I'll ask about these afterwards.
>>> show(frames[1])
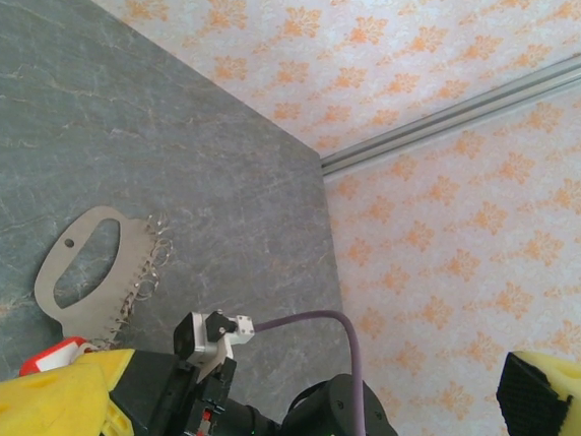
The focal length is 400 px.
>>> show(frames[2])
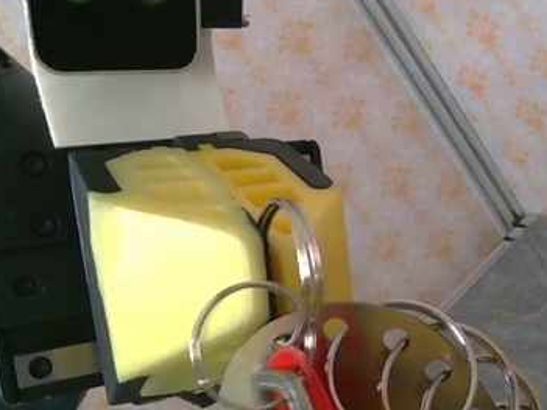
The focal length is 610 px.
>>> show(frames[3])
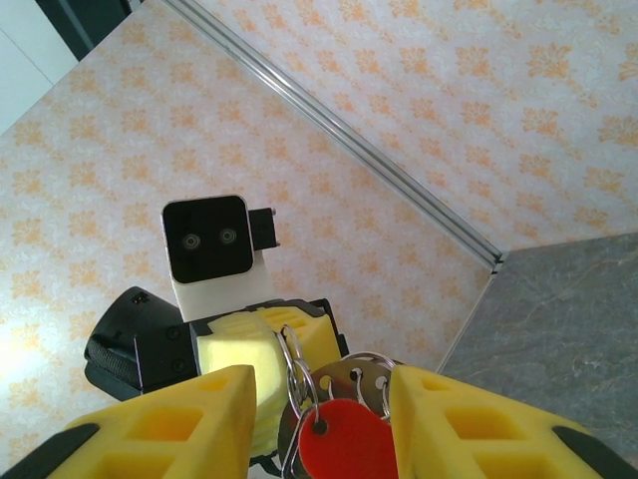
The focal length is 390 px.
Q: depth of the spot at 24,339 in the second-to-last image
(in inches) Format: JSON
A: {"result_in": 6.5}
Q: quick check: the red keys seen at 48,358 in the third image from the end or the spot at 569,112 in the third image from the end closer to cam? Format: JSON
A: {"result": "red keys seen at 48,358 in the third image from the end"}
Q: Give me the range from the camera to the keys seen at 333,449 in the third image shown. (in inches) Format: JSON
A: {"result_in": 3.9}
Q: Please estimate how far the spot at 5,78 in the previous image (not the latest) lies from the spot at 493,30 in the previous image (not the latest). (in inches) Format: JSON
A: {"result_in": 24.3}
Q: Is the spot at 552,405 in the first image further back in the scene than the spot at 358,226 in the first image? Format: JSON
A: {"result": false}
